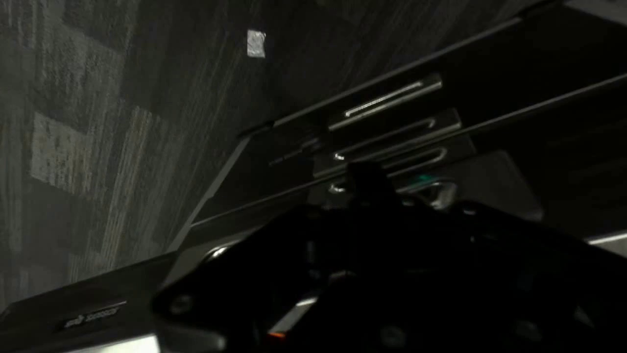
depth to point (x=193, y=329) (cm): 7.7
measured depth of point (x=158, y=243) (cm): 141.1
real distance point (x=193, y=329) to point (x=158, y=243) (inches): 58.0
